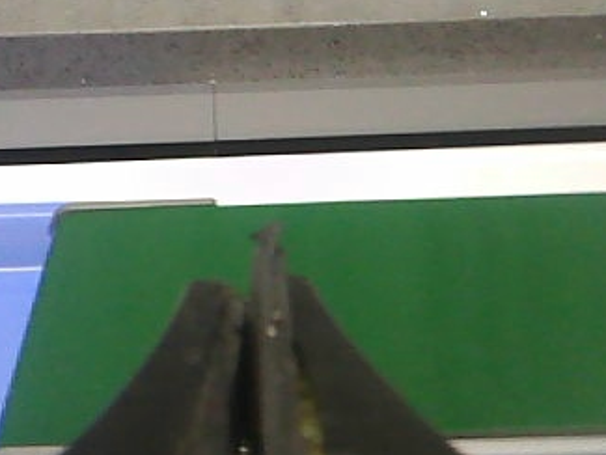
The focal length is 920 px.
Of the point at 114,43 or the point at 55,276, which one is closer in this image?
the point at 55,276

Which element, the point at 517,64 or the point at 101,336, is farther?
the point at 517,64

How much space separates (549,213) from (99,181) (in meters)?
0.283

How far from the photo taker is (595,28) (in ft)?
1.910

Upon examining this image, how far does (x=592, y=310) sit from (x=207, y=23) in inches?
11.73

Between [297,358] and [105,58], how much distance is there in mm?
500

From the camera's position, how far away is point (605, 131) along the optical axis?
63.0 cm

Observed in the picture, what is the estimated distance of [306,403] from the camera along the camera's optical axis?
0.274 ft

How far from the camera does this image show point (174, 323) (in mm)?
100

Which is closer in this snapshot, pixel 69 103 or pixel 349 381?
pixel 349 381

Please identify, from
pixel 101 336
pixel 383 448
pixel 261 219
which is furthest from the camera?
pixel 261 219

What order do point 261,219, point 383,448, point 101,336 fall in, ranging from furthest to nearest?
point 261,219 > point 101,336 > point 383,448

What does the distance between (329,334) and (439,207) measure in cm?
34.4

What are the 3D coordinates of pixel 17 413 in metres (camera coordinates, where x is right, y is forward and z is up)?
(-0.099, 0.324, -0.064)

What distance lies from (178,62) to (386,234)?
0.720ft

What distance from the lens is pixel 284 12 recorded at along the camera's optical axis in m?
0.578

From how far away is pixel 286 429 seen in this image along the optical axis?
0.268 feet

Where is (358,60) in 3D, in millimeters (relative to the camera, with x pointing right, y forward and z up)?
(36, 581, 106)

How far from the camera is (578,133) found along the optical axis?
0.629m

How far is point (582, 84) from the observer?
605 mm

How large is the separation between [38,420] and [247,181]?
0.283 meters

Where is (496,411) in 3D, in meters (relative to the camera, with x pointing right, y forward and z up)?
(0.066, 0.332, -0.063)

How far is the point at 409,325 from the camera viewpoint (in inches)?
14.46
